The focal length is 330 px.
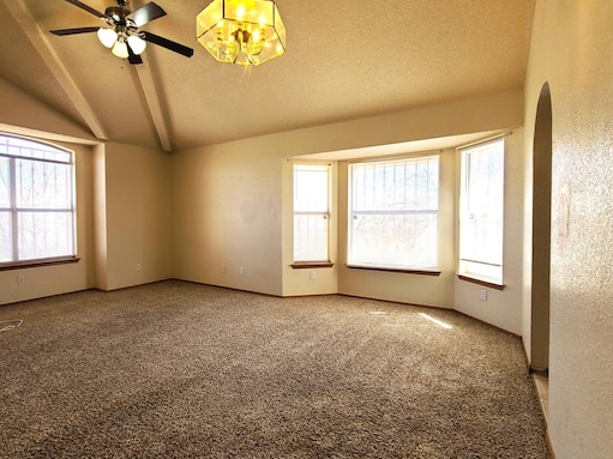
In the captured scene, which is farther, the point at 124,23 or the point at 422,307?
the point at 422,307

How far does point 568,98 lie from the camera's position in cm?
152

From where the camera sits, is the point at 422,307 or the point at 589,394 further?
the point at 422,307

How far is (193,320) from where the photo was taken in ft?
12.8

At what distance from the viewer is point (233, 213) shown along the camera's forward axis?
5532 mm

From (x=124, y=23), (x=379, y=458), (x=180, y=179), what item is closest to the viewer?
(x=379, y=458)

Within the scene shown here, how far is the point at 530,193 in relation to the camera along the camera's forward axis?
282 centimetres

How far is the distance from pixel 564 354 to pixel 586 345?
0.36 meters

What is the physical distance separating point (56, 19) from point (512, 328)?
572cm

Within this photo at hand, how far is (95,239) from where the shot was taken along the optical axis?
17.5ft

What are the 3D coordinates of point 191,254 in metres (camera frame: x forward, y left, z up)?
(6.10, 2.20, -0.48)

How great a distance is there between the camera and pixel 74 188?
5.09m

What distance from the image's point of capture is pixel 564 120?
159cm

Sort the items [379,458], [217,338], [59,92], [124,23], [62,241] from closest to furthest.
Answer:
[379,458], [124,23], [217,338], [59,92], [62,241]

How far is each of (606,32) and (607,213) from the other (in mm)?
527

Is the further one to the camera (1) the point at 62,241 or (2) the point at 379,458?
(1) the point at 62,241

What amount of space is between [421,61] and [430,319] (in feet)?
9.29

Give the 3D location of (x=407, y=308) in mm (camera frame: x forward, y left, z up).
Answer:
(4514, -1302, -1041)

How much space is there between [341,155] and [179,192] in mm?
3304

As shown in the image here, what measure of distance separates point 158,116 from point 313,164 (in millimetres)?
2527

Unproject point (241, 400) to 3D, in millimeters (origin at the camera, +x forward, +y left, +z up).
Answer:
(2235, 450, -1167)

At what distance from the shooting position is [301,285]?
5.12 meters

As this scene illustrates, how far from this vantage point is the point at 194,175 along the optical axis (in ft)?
19.6
